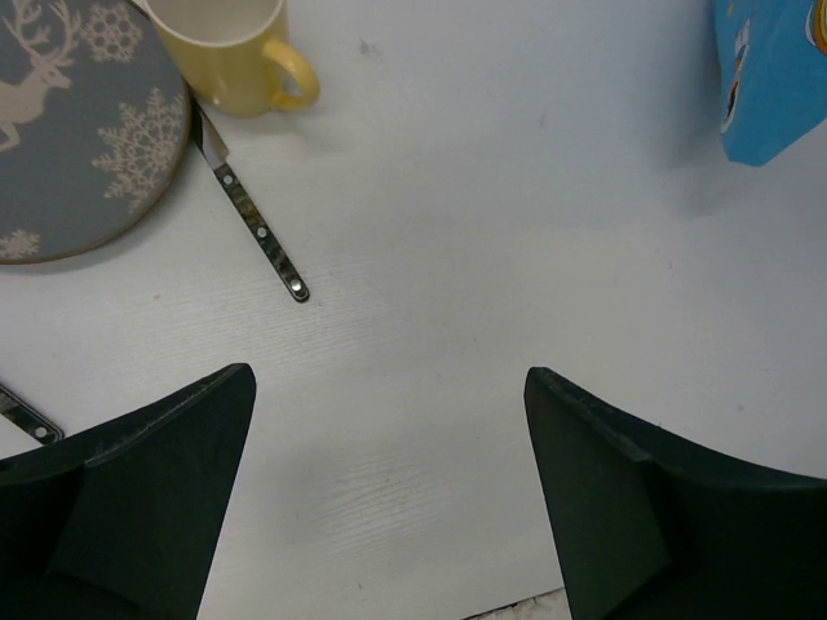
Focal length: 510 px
**Question:** Cutting the print down the middle and keeping only the right piece, would you still have most of the blue cartoon-printed fabric cloth at (770, 39)?
**Answer:** yes

**Question:** With 12 o'clock as straight ahead, which is closer to the direction of the knife at (213, 149) for a viewer at the camera looking where it looks: 9 o'clock or 3 o'clock?
**Answer:** 9 o'clock

